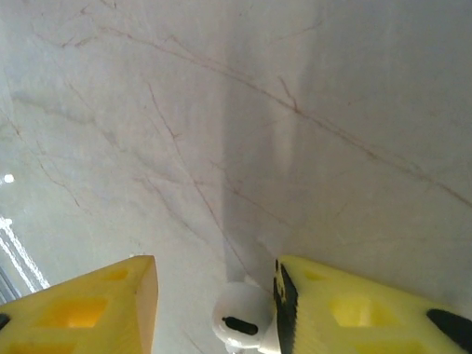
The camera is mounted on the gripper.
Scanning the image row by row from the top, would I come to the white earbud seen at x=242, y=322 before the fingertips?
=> No.
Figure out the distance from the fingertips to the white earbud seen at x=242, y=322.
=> Approximately 0.016 m.
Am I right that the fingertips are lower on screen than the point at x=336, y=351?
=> No.
